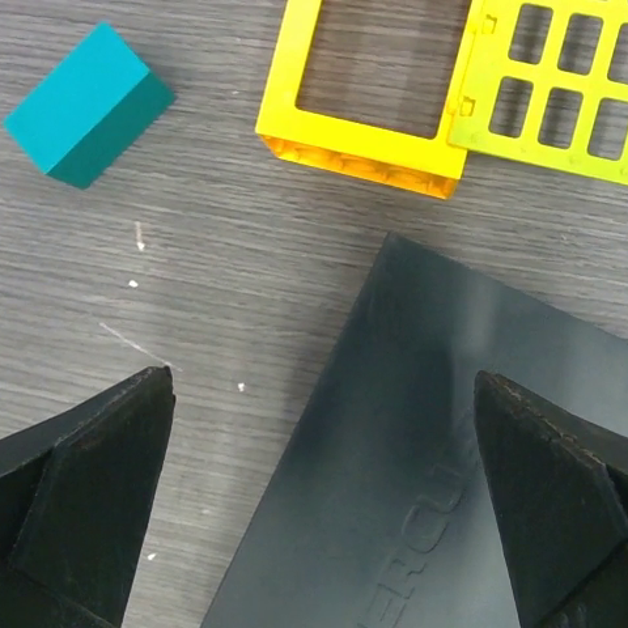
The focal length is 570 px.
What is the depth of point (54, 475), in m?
0.087
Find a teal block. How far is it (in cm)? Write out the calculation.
Location: (83, 117)
Endpoints: (35, 163), (139, 59)
Apparent size = sqrt((139 - 35)^2 + (163 - 59)^2) = 147 px
True size: about 4.9 cm
Distance from the camera = focal length * true size / apparent size = 570 * 4.9 / 147 = 19.0 cm
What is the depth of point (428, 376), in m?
0.172
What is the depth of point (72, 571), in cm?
9.4
